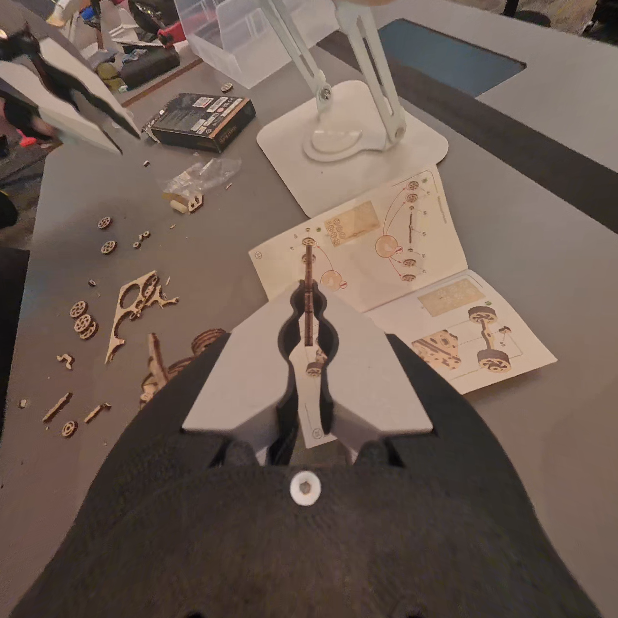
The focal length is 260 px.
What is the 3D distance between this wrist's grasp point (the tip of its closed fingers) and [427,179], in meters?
0.129

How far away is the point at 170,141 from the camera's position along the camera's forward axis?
1.404 feet

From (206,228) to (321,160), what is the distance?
16.2 centimetres

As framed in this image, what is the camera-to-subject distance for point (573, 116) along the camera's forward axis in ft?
0.821

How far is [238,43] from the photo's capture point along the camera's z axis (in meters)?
0.394

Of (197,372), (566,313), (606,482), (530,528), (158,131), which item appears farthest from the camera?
(158,131)

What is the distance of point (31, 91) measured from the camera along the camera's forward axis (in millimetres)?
242

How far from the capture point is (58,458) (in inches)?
9.32

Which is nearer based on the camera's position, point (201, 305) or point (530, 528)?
point (530, 528)

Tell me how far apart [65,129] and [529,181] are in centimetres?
44.9

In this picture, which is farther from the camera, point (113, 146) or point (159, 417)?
point (113, 146)

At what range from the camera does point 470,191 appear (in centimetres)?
24.5

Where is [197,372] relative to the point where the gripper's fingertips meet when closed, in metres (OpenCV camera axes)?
(-0.034, 0.034, -0.074)

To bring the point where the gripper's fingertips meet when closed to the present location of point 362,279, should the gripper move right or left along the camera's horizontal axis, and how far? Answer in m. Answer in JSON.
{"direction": "right", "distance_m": 0.044}

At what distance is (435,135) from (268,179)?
0.649ft

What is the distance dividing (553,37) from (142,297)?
0.563 meters

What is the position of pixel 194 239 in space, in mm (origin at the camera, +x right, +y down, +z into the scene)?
(-141, -85, 319)

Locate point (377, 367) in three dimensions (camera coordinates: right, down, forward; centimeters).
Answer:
(2.1, 1.8, 8.1)

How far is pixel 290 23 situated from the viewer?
0.277 m

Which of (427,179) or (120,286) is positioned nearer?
(427,179)

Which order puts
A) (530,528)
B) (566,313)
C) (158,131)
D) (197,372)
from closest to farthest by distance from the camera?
(530,528) < (197,372) < (566,313) < (158,131)

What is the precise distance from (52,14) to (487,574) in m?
1.173

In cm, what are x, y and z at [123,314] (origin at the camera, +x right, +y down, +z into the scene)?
(-20.6, 0.6, 28.9)

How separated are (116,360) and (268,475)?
0.954 feet

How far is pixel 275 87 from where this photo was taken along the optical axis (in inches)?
16.82

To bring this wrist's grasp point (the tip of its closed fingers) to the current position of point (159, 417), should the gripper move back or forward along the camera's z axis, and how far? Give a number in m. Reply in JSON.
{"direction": "back", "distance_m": 0.087}

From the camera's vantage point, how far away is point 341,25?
0.592ft
